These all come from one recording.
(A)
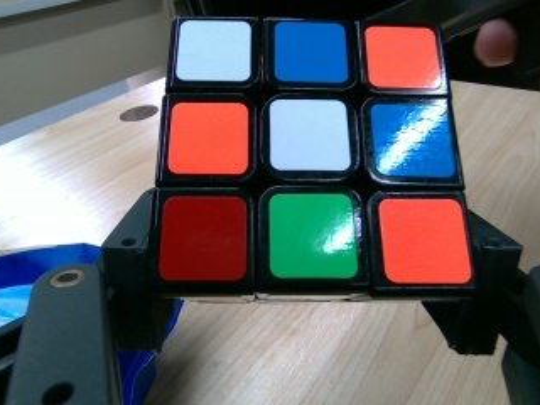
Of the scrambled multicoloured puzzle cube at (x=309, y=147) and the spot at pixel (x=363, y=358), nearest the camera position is the scrambled multicoloured puzzle cube at (x=309, y=147).
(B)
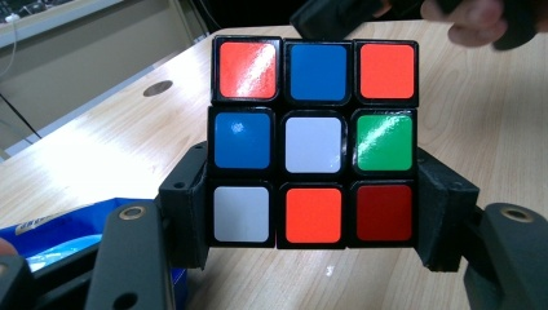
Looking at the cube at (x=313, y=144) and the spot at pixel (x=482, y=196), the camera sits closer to the cube at (x=313, y=144).
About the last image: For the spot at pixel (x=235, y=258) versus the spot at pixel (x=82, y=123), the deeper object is the spot at pixel (x=82, y=123).
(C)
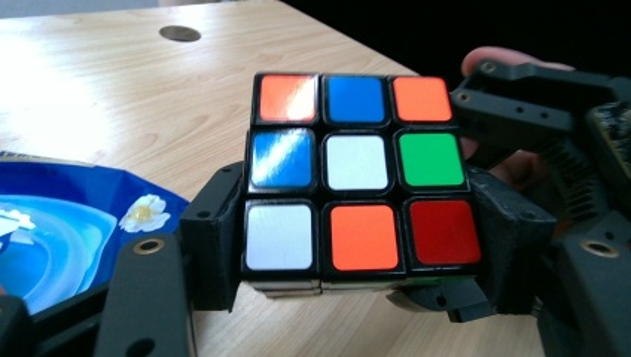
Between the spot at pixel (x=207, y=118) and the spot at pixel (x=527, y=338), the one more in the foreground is the spot at pixel (x=527, y=338).
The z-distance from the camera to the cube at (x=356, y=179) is 8 centimetres.
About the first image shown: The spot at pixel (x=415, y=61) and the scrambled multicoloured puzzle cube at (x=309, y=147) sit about 3 centimetres from each other.
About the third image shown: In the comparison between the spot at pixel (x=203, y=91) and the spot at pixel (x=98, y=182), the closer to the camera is the spot at pixel (x=98, y=182).
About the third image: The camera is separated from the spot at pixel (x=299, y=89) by 9 centimetres.
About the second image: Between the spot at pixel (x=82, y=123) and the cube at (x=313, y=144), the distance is 45 centimetres.
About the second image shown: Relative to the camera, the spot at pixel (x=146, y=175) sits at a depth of 27 centimetres.
